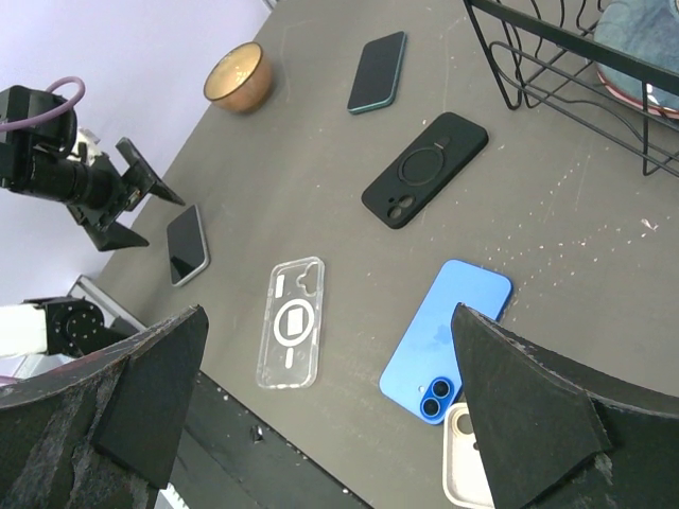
[request] What distance separates the point at (624, 338) from the camera, in inches? Tell me briefly.
[reply] Maybe 12.3 inches.
[request] What distance separates the point at (90, 211) from the camera, in inches? Tell me briefly.
[reply] Maybe 22.1 inches.
[request] What distance separates the point at (605, 259) from the camera, in inches? Tell me briefly.
[reply] Maybe 13.5 inches.
[request] What distance separates the point at (89, 135) from the camera, in inches? Tell me briefly.
[reply] Maybe 23.6 inches.
